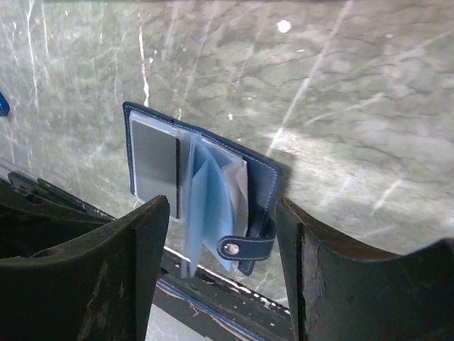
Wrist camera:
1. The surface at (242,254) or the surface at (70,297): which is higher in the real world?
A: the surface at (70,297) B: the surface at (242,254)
A
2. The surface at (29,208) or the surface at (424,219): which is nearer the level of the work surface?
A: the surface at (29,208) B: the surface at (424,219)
B
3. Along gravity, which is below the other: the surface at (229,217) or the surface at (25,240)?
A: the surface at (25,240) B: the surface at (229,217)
B
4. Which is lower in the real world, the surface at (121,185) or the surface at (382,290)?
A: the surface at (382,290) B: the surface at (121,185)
B
